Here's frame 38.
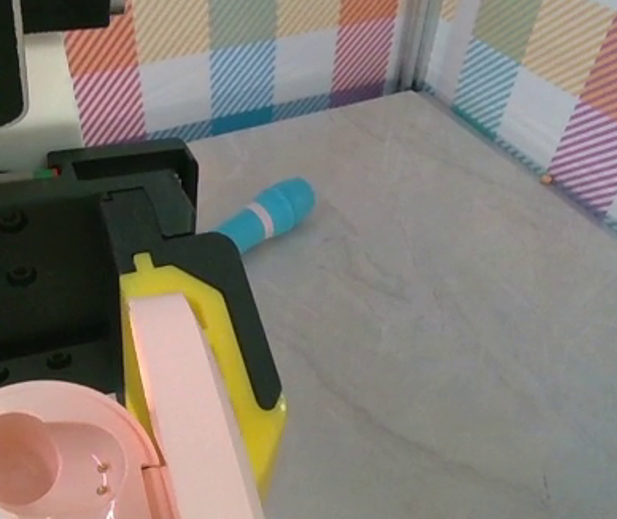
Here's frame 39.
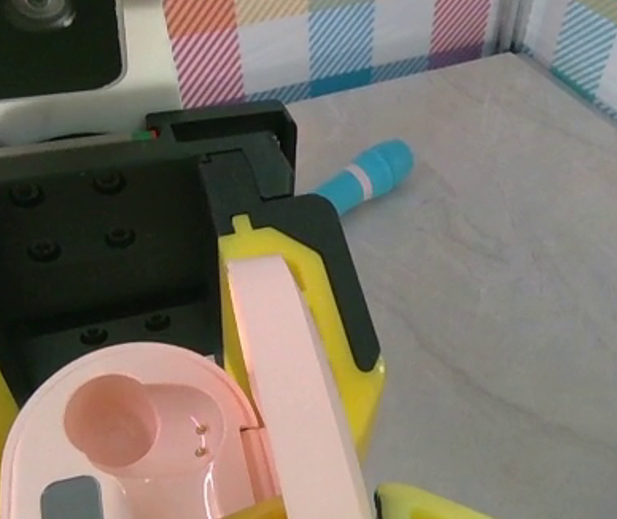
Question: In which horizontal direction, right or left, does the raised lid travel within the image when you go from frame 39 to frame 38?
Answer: left

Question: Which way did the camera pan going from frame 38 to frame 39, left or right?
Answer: left

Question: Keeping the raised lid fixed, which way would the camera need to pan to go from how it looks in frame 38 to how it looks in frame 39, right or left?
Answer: left

